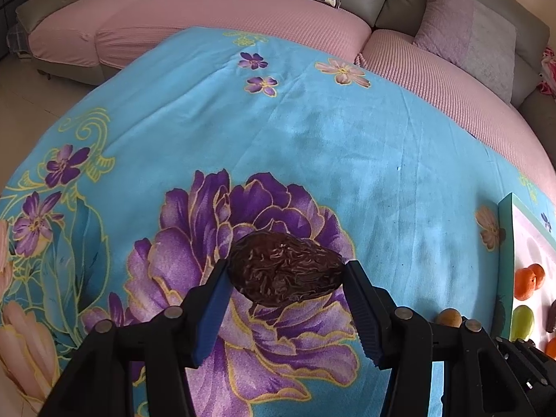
The breadth of the wrinkled dark date seen at (275,269) is about 1.3 in.
Depth-wise, of the wrinkled dark date seen at (275,269) and the flowered cloth seen at (122,208), the nearer is the wrinkled dark date.
